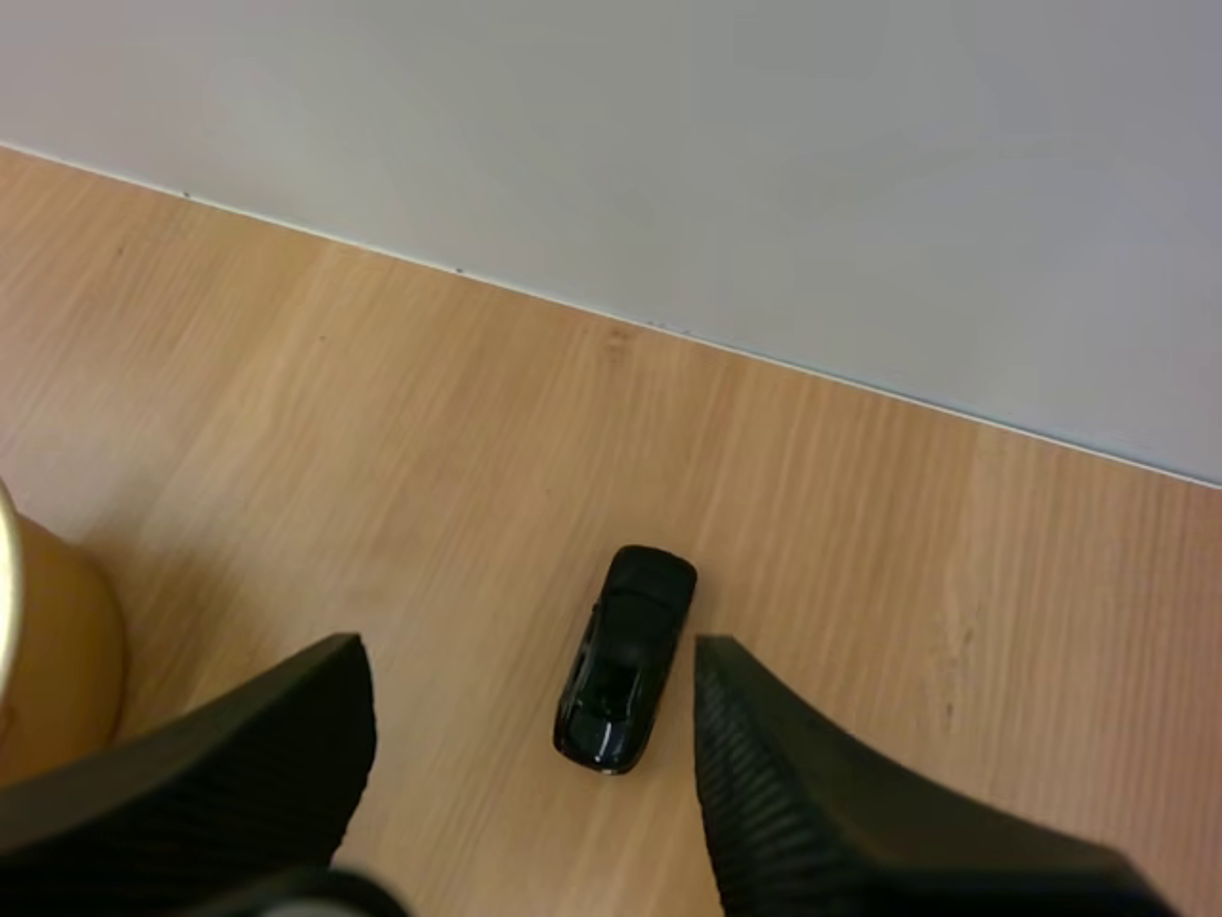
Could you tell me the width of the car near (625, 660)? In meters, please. Around 0.027 meters across.
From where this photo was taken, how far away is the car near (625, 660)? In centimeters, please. The camera is 21.2 centimeters from the car near (625, 660).
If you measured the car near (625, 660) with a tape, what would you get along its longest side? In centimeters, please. 6.6 centimeters.
